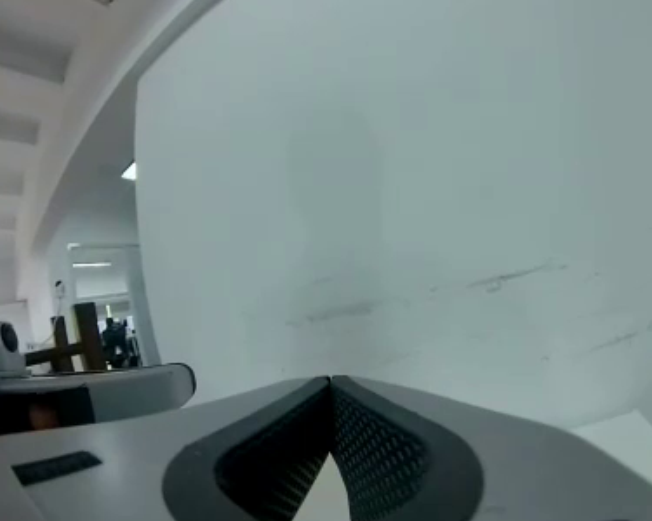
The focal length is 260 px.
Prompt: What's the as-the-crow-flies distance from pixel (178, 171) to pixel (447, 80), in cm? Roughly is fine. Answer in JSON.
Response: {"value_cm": 76}

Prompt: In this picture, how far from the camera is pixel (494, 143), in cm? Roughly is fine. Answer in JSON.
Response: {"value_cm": 36}

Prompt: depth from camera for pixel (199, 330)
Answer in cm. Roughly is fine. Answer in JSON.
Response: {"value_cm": 70}

